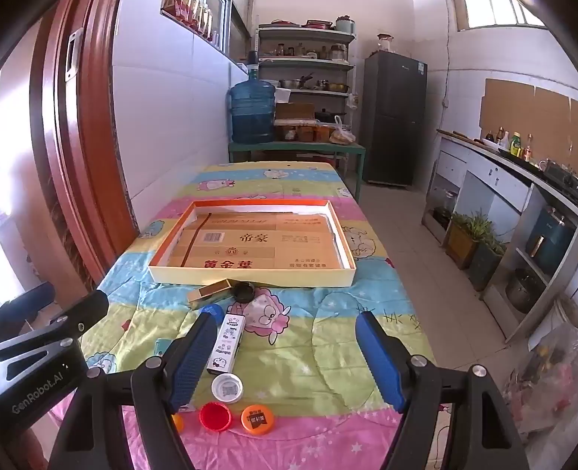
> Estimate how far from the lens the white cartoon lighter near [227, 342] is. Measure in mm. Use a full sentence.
The distance from the camera to the white cartoon lighter near [227, 342] is 220 millimetres.
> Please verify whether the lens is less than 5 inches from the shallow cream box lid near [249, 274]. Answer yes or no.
No
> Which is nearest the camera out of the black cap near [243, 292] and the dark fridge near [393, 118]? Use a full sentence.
Comparing the black cap near [243, 292] and the dark fridge near [393, 118], the smaller distance from the camera belongs to the black cap.
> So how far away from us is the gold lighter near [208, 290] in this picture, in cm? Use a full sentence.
The gold lighter near [208, 290] sits 27.8 centimetres from the camera.
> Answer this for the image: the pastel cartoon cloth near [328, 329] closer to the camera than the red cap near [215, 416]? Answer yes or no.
No
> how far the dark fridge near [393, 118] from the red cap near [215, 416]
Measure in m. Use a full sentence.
The distance of the dark fridge near [393, 118] from the red cap near [215, 416] is about 2.449 metres.
